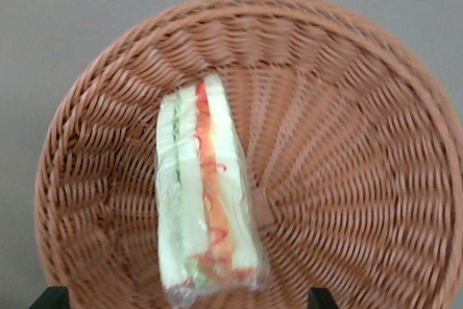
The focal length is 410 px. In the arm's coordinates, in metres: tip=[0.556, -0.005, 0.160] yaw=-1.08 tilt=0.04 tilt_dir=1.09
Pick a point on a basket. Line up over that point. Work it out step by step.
Basket: pixel (351, 138)
Going straight down, the gripper lands at: (197, 265)
Gap right in the image ≈ 0.106 m
Gap up in the image ≈ 0.053 m
Image right, in the arm's axes = (cos(yaw), sin(yaw)) = (cos(-1.08), sin(-1.08)) = (0.471, -0.882)
Image up, in the arm's axes = (-sin(yaw), cos(yaw)) = (0.882, 0.471)
Move = gap right · image right + gap up · image up = 0.106 · (0.471, -0.882) + 0.053 · (0.882, 0.471) = (0.097, -0.069) m
Target = tip + move = (0.556, -0.005) + (0.097, -0.069) = (0.653, -0.074) m
Length of the move = √(0.097² + (-0.069)²) = 0.119 m
Lined up before moving (within 0.02 m)? 0.119 ≥ 0.02, so no
